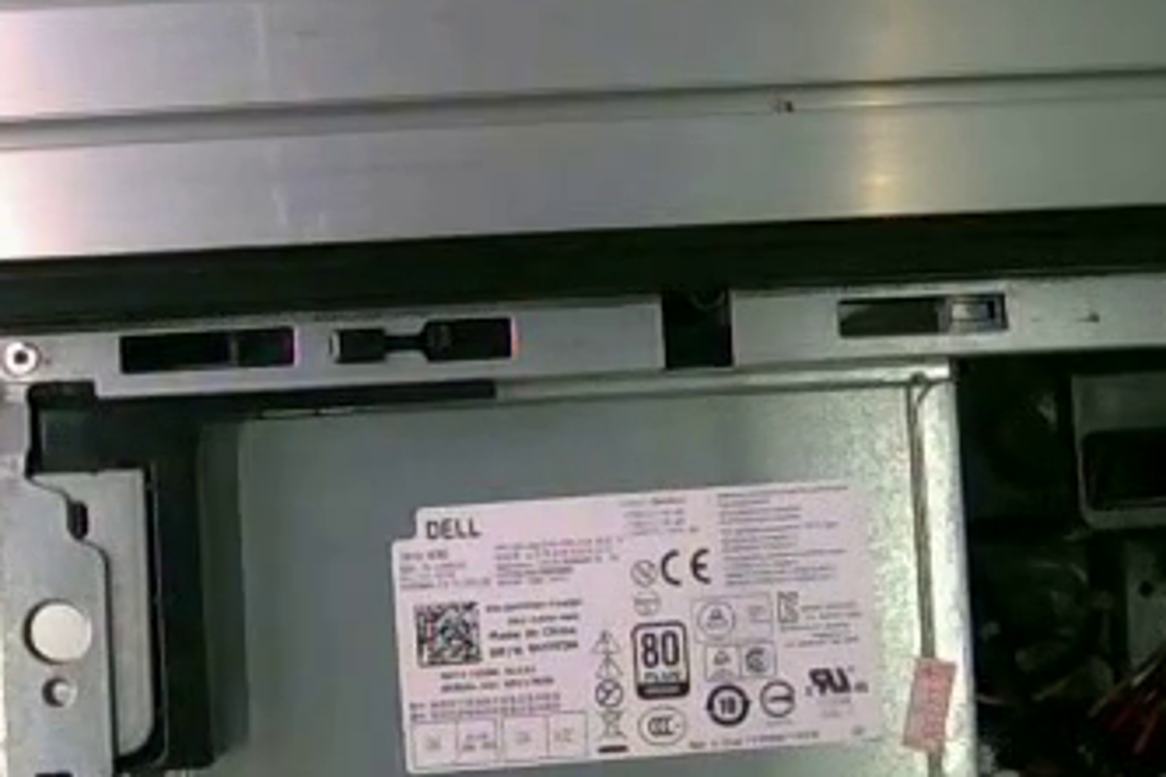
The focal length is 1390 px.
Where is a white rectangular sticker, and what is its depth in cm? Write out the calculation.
Position in the image: (632, 624)
Endpoints: (401, 643), (869, 609)
Size in pixels = sqrt((869 - 401)^2 + (643 - 609)^2) = 469 px
True size: about 7.6 cm
Distance from the camera = focal length * true size / size in pixels = 1390 * 7.6 / 469 = 22.5 cm
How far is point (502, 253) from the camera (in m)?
0.214
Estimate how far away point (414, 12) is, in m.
0.387
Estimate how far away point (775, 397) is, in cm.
22.4
